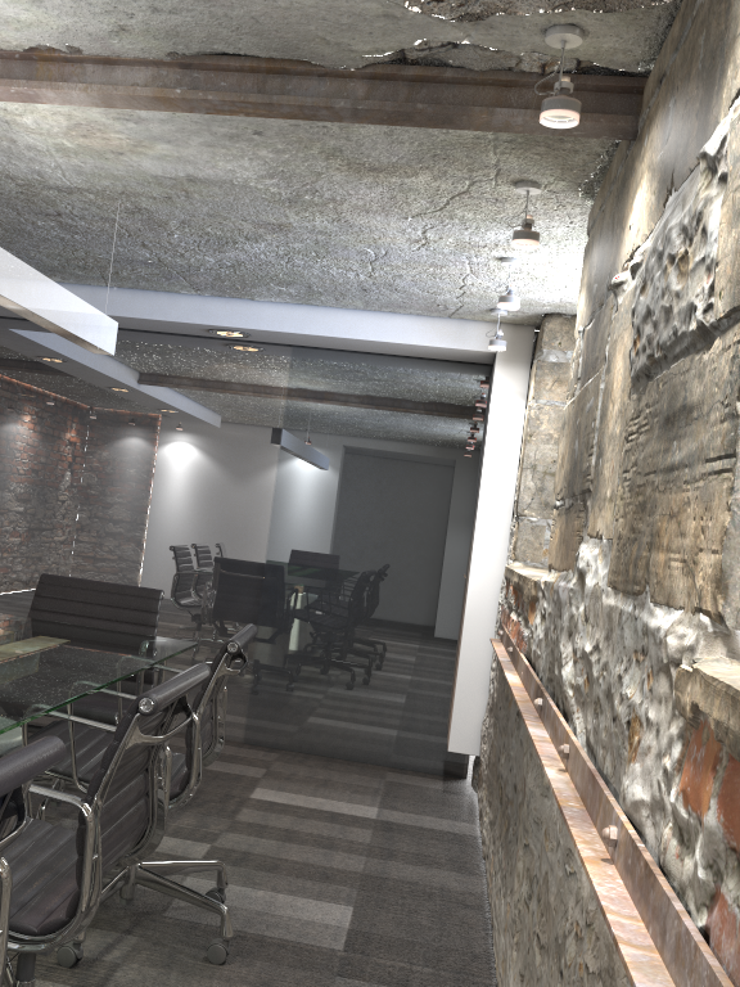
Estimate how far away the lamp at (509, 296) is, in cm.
400.9
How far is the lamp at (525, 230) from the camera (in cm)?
315.0
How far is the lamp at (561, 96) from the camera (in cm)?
219.6
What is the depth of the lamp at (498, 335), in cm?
491.5
